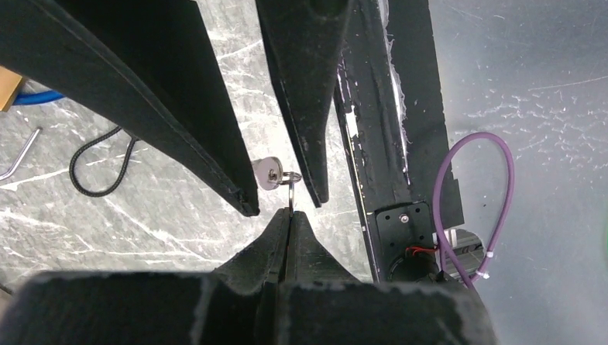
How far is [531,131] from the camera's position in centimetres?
41.5

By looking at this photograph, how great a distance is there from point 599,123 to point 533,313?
28.4 cm

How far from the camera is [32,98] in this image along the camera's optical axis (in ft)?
1.267

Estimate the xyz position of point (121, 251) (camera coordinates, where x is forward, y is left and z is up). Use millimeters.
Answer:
(448, 246, -106)

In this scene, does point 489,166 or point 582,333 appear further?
point 582,333

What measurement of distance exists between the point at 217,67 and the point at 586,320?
0.652 metres

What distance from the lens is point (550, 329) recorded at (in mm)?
496

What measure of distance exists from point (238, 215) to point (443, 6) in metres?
0.349

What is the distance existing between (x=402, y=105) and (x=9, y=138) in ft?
1.562

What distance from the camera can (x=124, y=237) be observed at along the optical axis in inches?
17.43

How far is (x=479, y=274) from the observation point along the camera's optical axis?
46.2 cm

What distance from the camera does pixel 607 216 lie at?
44.9cm

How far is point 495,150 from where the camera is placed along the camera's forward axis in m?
0.420

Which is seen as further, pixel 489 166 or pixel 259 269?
pixel 489 166

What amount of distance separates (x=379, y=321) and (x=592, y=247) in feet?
1.954

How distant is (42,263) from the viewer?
1.476 feet

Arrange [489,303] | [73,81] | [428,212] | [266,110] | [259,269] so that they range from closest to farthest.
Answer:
[73,81] < [259,269] < [266,110] < [428,212] < [489,303]

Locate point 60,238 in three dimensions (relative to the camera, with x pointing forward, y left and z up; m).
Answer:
(0.441, 0.323, -0.087)

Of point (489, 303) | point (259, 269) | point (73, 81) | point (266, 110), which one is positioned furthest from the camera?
point (489, 303)

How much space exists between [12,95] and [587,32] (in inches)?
26.09

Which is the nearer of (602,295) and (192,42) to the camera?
(192,42)

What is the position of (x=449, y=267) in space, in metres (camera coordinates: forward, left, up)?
(0.446, -0.197, -0.128)

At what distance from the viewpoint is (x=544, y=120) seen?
412 millimetres
